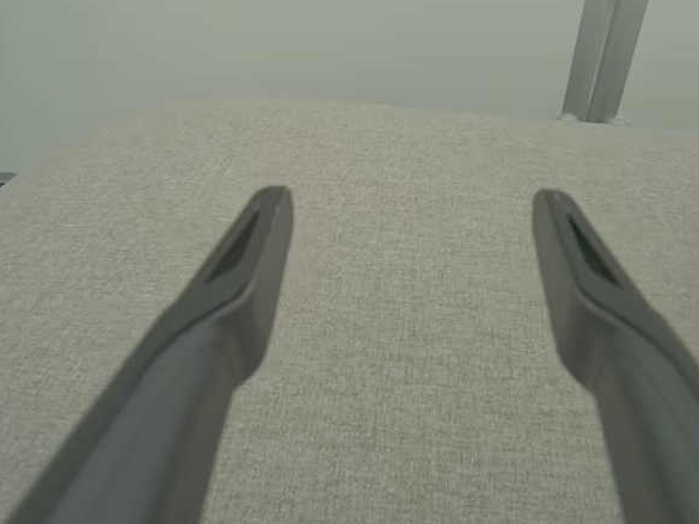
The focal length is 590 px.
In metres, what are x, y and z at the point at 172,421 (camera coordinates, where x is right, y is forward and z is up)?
(-0.020, 0.072, -0.018)

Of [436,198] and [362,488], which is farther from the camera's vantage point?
[436,198]

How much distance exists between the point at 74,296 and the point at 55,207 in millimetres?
96

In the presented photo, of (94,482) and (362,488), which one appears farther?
(362,488)

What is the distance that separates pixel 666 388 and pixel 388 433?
0.175 m

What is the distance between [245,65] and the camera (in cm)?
77.8

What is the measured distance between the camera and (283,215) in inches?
3.94

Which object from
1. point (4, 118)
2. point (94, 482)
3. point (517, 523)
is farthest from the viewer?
point (4, 118)

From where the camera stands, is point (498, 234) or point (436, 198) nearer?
point (498, 234)

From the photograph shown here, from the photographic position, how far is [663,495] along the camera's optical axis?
61mm

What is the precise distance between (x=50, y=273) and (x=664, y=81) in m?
0.735

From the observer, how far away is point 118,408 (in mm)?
70

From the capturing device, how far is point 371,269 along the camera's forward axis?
300 millimetres

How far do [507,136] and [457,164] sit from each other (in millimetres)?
62

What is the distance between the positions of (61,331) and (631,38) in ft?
2.323

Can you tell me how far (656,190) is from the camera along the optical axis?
35.8 centimetres

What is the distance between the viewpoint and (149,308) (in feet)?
0.943

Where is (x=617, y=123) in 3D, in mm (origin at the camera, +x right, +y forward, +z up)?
(369, 761, 189)

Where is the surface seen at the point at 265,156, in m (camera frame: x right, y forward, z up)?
(-0.056, 0.394, 0.072)

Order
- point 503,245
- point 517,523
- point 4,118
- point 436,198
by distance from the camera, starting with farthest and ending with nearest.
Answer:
point 4,118, point 436,198, point 503,245, point 517,523

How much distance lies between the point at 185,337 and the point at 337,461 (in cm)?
16.2

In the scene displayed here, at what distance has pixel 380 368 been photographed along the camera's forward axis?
0.836 ft

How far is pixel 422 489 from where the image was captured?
21.7 cm
